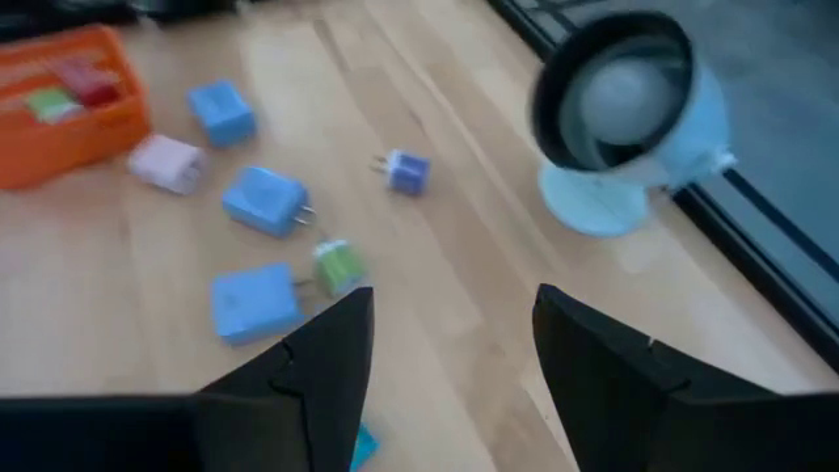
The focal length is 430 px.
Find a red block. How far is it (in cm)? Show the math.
Location: (92, 85)
Endpoints: (73, 95), (97, 71)
Size in the image = sqrt((97 - 73)^2 + (95 - 71)^2) = 34 px
Physical size ≈ 3.0 cm
Distance from the camera = focal length * physical size / size in the image = 430 * 3.0 / 34 = 37.9 cm
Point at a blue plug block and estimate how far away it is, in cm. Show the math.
Location: (266, 197)
Endpoints: (231, 187), (299, 213)
Size in the image = sqrt((299 - 231)^2 + (213 - 187)^2) = 73 px
Physical size ≈ 5.9 cm
Distance from the camera = focal length * physical size / size in the image = 430 * 5.9 / 73 = 34.8 cm
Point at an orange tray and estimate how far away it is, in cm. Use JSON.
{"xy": [45, 148], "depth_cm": 34.4}
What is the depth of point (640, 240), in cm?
39.6
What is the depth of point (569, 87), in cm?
32.8
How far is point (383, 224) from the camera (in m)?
0.38
